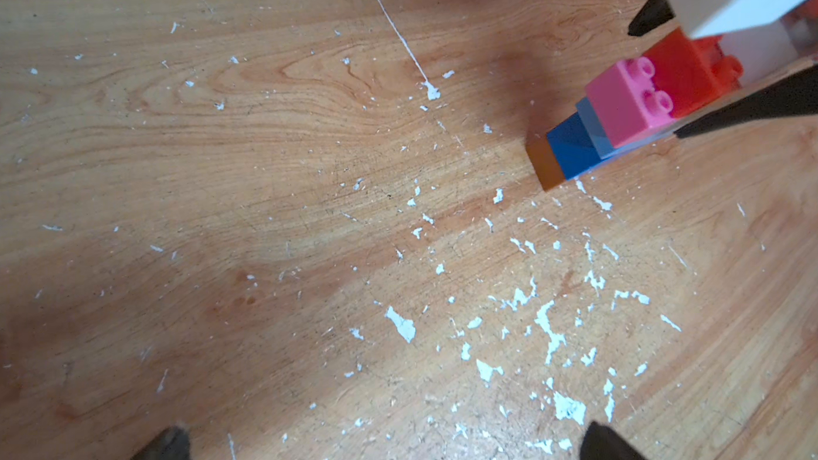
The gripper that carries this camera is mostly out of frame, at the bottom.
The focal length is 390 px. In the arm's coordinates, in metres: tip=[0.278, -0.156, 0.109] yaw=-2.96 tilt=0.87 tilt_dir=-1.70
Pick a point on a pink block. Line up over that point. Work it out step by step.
Pink block: at (624, 103)
Spot straight below the gripper: (310, 411)
Offset right in the picture ≈ 0.122 m
Offset up in the picture ≈ 0.125 m
Picture right, in the arm's axes = (cos(yaw), sin(yaw)) = (cos(-2.96), sin(-2.96)) = (-0.984, -0.181)
Picture up, in the arm's axes = (-sin(yaw), cos(yaw)) = (0.181, -0.984)
Move = offset right × picture right + offset up × picture up = 0.122 × (-0.984, -0.181) + 0.125 × (0.181, -0.984) = (-0.097, -0.145) m
Goal = tip + move = (0.278, -0.156) + (-0.097, -0.145) = (0.181, -0.301) m
Distance to move = √((-0.097)² + (-0.145)²) = 0.174 m
Lined up to begin with (within 0.02 m)? 0.174 ≥ 0.02, so no
